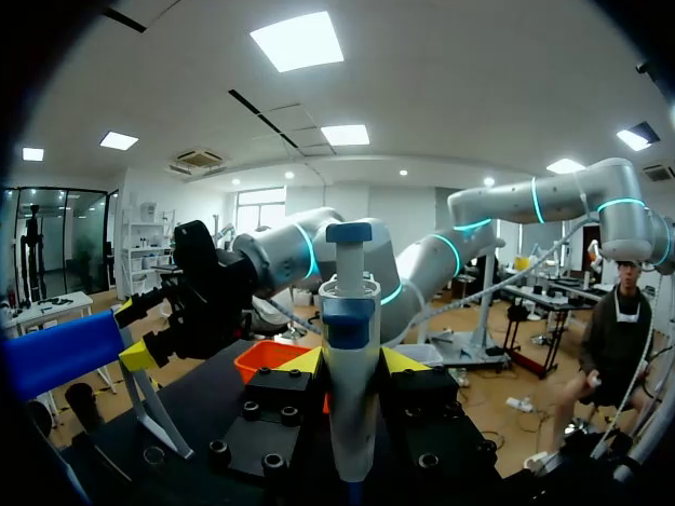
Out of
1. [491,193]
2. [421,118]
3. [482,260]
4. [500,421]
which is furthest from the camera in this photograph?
[482,260]

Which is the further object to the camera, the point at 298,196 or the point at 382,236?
the point at 298,196

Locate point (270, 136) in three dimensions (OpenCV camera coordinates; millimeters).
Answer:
(-995, -1713, 2957)

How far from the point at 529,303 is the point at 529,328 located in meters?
0.979

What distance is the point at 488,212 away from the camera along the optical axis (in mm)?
423

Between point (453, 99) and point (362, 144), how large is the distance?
169.4 cm

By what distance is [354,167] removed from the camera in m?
4.134

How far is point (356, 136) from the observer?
2.908 metres

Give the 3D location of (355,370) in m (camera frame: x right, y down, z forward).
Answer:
(0.007, 0.050, 0.089)

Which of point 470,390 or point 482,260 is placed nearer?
point 470,390

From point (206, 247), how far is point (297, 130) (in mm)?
3105

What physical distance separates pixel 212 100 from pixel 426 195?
186.67 inches

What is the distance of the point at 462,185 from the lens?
4.420m

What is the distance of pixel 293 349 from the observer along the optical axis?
55.8 cm

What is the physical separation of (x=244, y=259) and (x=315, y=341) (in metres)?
2.403

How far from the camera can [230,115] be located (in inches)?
87.01

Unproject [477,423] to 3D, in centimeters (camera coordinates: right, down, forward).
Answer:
(91.0, 111.8, 97.7)

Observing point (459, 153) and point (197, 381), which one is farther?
point (459, 153)

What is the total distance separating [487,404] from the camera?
1.147 meters

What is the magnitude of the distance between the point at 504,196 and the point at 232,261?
50.2 centimetres

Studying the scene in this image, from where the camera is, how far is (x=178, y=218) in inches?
169.35

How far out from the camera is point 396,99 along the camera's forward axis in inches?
77.42

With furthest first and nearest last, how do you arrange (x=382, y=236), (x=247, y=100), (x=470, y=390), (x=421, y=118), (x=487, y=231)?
(x=421, y=118) > (x=247, y=100) > (x=470, y=390) > (x=487, y=231) > (x=382, y=236)
